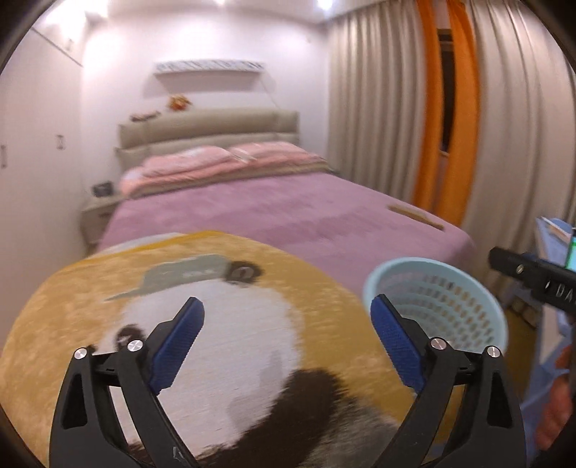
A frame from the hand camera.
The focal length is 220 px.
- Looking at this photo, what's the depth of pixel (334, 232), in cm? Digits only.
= 86.1
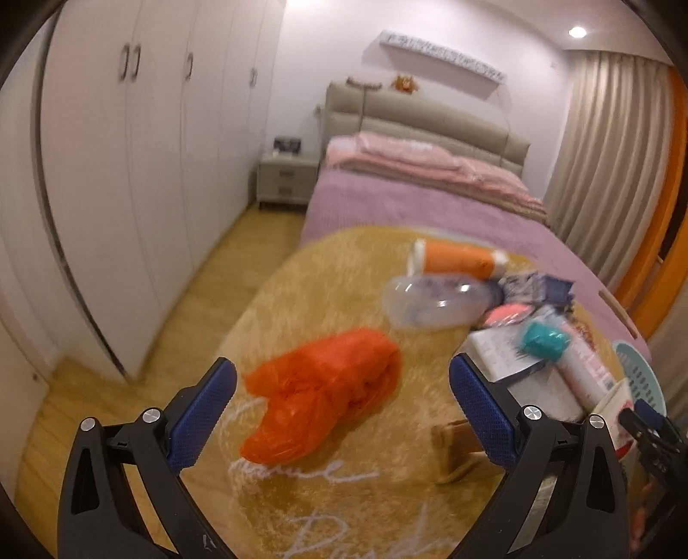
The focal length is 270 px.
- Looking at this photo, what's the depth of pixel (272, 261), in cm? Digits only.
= 158.1
